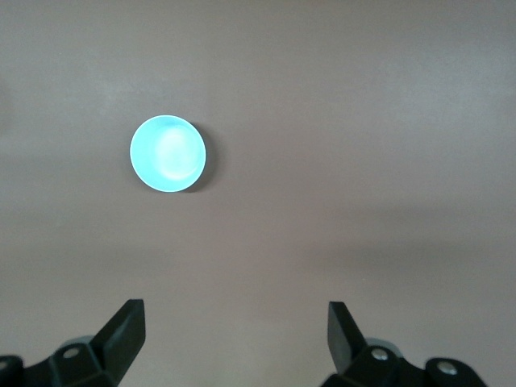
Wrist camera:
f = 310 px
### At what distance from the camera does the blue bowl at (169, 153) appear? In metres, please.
approx. 0.52 metres

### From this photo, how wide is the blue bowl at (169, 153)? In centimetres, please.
approx. 12 centimetres

